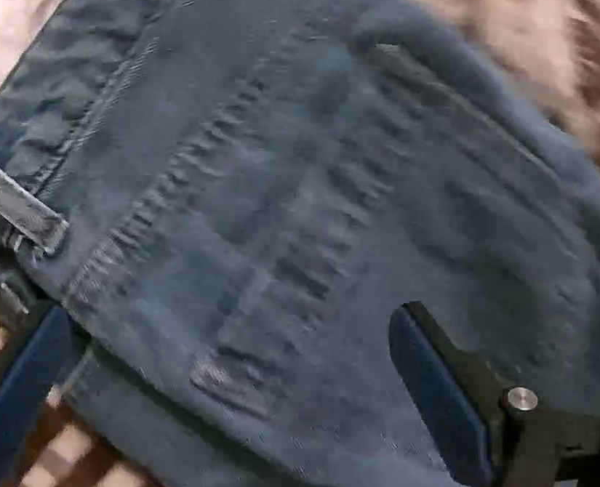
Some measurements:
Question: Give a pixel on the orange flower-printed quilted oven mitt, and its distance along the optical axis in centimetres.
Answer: I don't see any orange flower-printed quilted oven mitt in this image.

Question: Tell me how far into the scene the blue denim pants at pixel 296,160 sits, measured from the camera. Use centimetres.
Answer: ~16.0cm

